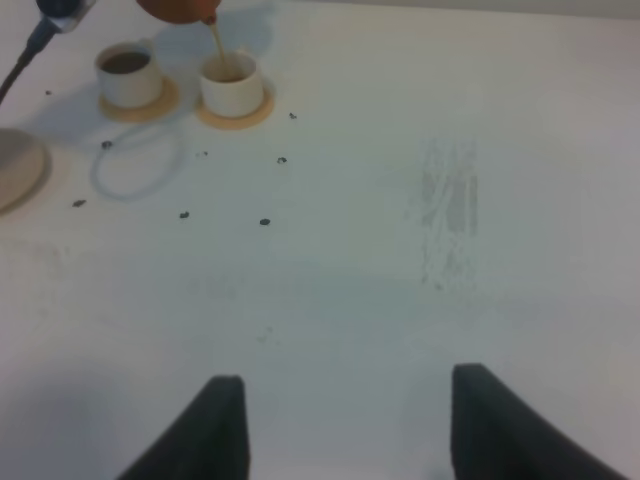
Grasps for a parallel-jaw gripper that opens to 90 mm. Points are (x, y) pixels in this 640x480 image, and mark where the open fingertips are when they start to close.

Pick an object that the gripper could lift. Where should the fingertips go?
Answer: [[189, 98], [273, 87]]

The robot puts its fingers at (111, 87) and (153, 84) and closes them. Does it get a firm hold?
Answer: No

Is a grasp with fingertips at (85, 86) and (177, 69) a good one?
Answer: Yes

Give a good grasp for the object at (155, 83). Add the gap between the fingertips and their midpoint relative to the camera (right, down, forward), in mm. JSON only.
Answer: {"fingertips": [[91, 95], [170, 73]], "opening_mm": 75, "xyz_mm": [-173, -149, 565]}

